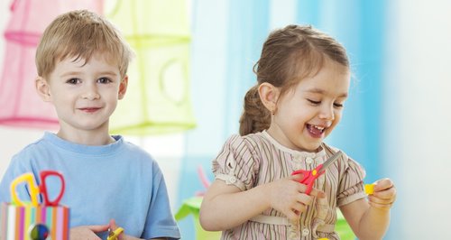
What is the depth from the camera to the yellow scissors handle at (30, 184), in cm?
201.0
